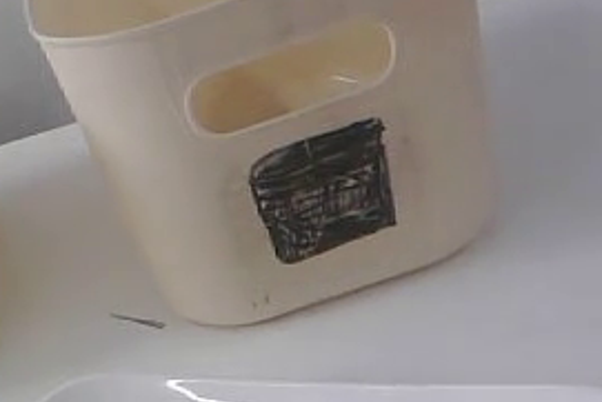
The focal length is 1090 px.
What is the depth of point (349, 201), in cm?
38.3
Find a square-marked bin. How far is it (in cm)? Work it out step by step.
Pixel: (281, 196)
Opposite edges: (87, 138), (475, 9)
Apparent span = √((475 − 87)² + (138 − 9)²) = 409 px
True span ≈ 13.7 cm
Distance from the camera = focal length × true span / apparent span = 1090 × 13.7 / 409 = 36.5 cm
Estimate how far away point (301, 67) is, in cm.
54.7
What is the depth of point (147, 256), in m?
0.425
